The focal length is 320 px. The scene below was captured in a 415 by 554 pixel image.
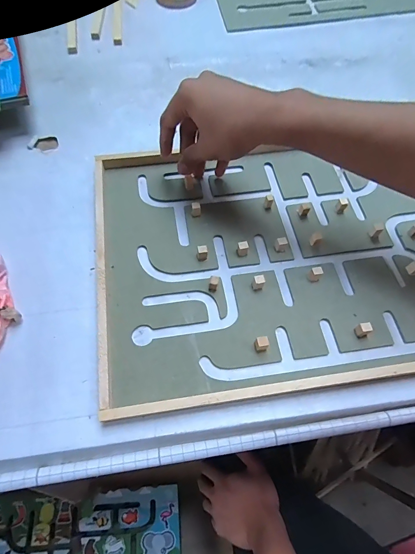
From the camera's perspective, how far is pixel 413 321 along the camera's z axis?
30.8 centimetres

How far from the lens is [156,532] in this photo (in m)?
0.59

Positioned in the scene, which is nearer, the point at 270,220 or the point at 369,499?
the point at 270,220

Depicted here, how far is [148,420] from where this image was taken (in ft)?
0.83

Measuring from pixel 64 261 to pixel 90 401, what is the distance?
147mm

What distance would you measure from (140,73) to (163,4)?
0.20 meters

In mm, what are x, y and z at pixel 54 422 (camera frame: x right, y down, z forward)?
(-128, 122, 253)

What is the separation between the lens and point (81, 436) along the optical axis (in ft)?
0.81

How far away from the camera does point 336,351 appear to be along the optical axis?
291mm

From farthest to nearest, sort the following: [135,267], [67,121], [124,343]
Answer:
[67,121] > [135,267] > [124,343]

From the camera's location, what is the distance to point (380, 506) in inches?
34.12

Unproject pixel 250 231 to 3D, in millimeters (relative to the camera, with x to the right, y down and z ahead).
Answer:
(47, -49, 358)

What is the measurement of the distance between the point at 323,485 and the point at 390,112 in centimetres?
97.3

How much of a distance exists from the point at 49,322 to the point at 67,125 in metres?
0.28

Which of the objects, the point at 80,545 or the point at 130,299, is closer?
the point at 130,299

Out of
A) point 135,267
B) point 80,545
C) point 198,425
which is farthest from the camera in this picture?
point 80,545

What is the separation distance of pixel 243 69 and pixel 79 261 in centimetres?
39.0

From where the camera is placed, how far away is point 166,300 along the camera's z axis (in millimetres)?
312

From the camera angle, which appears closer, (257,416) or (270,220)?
(257,416)

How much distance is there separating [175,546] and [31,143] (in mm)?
734

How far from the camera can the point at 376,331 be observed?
0.977ft

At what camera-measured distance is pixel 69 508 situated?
0.60 meters

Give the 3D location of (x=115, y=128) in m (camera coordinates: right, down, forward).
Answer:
(-0.123, -0.194, 0.436)
